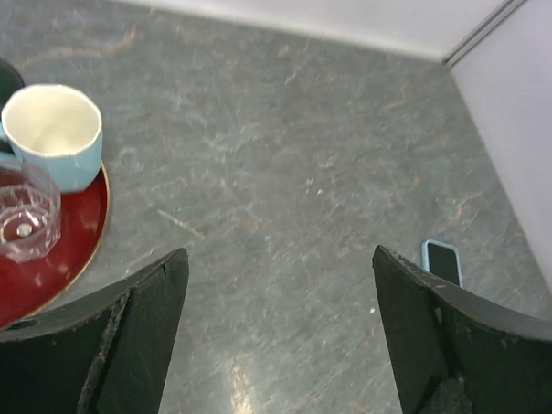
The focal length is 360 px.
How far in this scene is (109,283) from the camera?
16.41 inches

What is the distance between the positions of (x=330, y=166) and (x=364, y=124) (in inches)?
5.57

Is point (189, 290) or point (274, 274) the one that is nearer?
point (189, 290)

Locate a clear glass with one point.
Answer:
[20, 215]

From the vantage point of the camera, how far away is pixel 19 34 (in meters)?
0.494

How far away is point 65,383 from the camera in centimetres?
6.6

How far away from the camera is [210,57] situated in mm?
610

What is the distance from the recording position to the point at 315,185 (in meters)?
0.589

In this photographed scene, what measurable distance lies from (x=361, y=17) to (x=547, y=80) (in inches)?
16.58

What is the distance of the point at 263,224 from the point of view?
20.67 inches

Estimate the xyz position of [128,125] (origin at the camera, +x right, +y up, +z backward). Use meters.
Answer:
(-0.205, 0.113, -0.503)

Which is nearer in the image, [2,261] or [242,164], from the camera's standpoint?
[2,261]

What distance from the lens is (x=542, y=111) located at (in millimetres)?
758

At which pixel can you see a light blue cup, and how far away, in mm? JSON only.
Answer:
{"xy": [53, 132], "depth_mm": 395}

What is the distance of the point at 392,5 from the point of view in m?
0.751

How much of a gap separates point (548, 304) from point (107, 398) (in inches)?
34.47

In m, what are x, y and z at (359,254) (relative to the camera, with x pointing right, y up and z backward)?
(0.134, -0.076, -0.570)

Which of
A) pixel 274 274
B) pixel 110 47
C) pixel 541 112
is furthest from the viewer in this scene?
pixel 541 112

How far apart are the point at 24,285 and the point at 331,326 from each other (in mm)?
375
